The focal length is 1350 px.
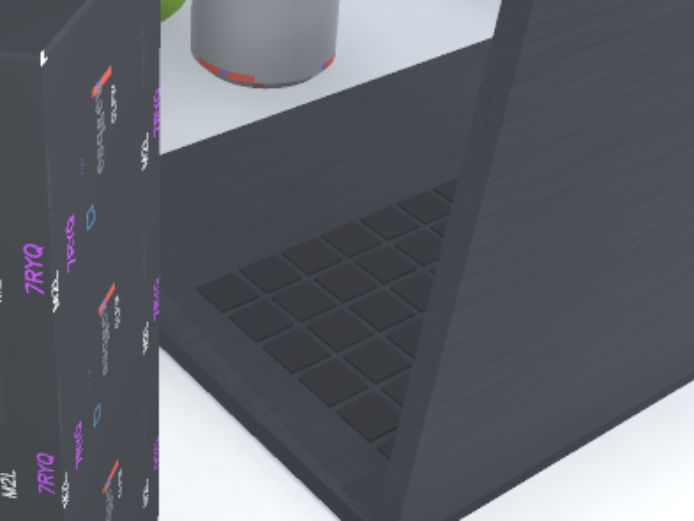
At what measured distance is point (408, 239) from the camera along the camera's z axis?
1.663 ft

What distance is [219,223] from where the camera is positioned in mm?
507

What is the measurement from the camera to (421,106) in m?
0.590

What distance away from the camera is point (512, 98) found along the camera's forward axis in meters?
0.292

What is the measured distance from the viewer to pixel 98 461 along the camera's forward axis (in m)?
0.299

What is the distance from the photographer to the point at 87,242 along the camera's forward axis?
0.261 m

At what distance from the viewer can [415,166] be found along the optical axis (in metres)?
0.550
